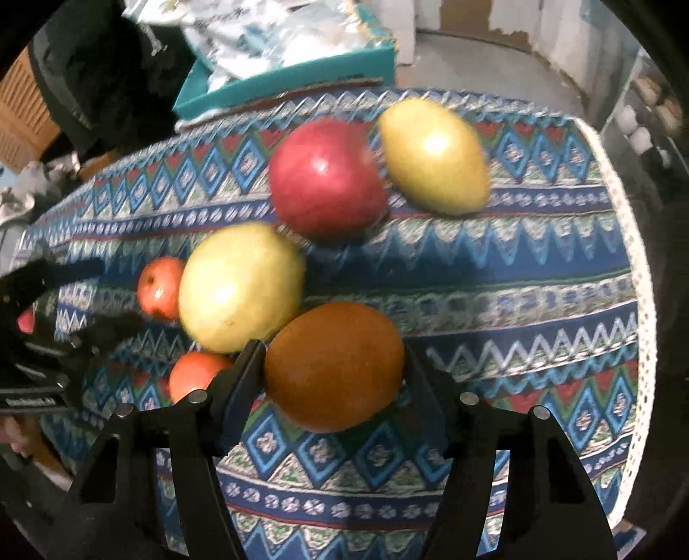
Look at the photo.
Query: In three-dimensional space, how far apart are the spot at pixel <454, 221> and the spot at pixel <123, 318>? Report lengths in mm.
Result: 215
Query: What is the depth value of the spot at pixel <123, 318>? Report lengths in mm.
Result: 115
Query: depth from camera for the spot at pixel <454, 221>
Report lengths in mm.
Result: 163
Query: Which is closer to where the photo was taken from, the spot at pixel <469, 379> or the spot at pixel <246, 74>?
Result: spot at pixel <469, 379>
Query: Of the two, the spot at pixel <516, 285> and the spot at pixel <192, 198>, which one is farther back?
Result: spot at pixel <192, 198>
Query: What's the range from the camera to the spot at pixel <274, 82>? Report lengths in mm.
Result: 290
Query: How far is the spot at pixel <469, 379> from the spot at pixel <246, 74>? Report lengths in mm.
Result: 481
